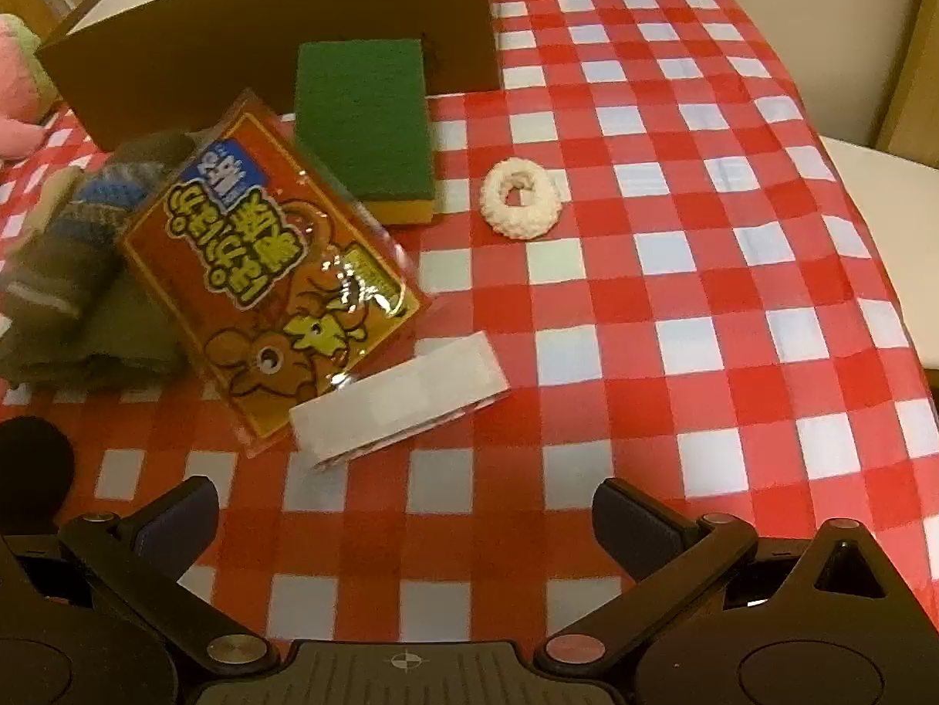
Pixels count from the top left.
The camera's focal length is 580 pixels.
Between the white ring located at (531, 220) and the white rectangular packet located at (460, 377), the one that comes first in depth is the white rectangular packet.
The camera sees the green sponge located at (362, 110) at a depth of 28.2 cm.
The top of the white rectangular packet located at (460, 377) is 1.6 cm above the table.
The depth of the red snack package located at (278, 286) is 26.3 cm.
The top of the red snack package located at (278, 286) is 6.9 cm above the table.
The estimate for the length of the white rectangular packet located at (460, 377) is 8.9 cm.
